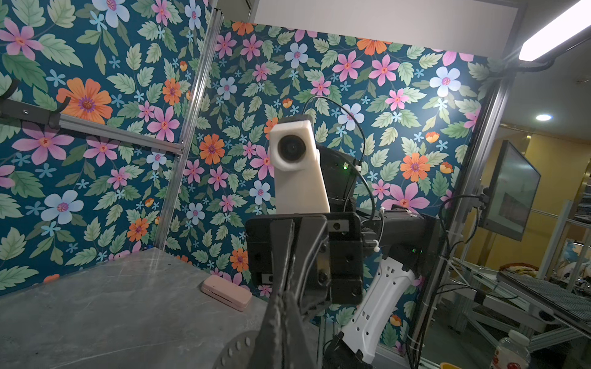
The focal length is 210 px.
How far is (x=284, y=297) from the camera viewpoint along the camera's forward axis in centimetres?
8.9

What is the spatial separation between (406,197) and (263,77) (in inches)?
26.31

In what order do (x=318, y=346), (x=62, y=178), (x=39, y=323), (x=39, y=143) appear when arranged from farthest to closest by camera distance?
(x=62, y=178) > (x=39, y=143) > (x=39, y=323) > (x=318, y=346)

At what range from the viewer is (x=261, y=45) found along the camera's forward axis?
2.656 ft

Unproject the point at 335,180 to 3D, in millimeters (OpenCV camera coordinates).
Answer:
(63, -7, 251)

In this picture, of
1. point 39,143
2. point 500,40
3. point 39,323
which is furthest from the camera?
point 500,40

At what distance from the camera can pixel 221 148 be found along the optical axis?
85.3 cm

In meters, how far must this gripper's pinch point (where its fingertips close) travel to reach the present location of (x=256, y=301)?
0.71

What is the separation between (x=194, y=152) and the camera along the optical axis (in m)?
0.88

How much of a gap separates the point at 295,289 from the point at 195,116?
908mm

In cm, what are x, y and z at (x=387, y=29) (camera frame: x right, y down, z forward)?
(39.9, -56.7, 79.4)

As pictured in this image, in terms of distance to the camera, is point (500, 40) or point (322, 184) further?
point (500, 40)

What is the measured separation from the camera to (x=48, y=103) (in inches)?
18.40

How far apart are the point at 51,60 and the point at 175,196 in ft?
1.76

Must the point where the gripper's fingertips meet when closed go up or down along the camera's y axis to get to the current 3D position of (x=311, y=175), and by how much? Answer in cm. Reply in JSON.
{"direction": "up", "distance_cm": 6.0}

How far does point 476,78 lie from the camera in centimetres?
64.5

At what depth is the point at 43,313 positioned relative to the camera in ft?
1.48

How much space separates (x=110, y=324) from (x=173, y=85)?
2.318 ft

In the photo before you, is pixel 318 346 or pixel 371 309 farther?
pixel 371 309

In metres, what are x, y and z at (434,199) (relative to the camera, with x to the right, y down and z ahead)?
(0.494, 0.040, 0.673)

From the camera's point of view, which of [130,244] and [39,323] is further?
[130,244]

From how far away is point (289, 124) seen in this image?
160 mm

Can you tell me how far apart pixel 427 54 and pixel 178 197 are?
1058 millimetres

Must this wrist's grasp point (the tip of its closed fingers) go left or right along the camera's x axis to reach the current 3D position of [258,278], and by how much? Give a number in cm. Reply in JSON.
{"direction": "left", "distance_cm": 2.3}

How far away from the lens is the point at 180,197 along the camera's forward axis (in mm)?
897

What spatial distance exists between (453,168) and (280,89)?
0.64 metres

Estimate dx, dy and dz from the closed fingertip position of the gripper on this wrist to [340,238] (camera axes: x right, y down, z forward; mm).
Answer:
(52, -7, 91)
